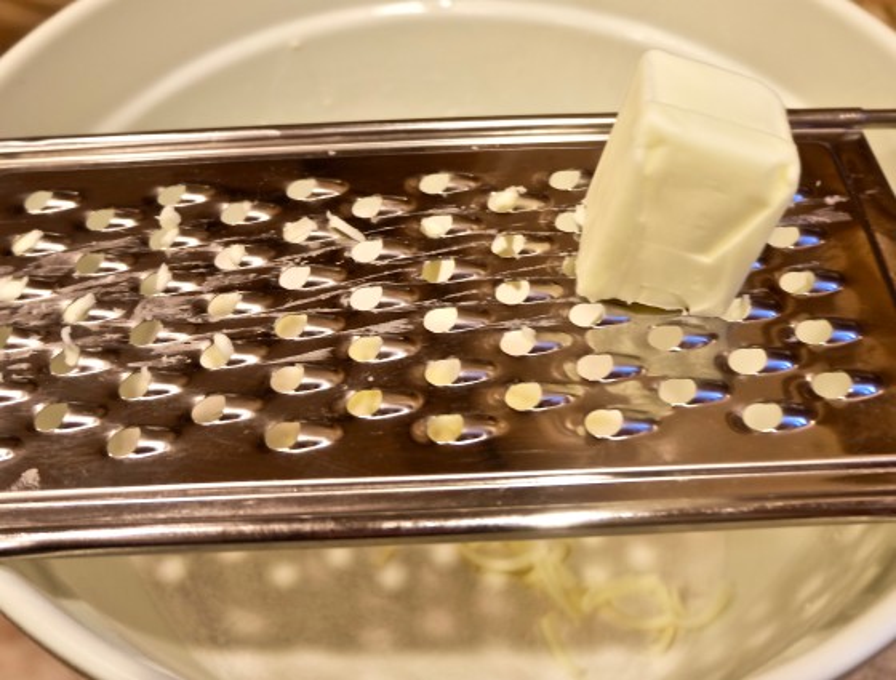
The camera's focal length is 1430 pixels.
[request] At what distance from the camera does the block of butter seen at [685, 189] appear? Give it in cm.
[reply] 30.7cm.
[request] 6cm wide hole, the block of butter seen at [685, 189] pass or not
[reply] Yes.
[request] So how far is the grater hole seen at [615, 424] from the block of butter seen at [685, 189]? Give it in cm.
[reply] 5.4cm.
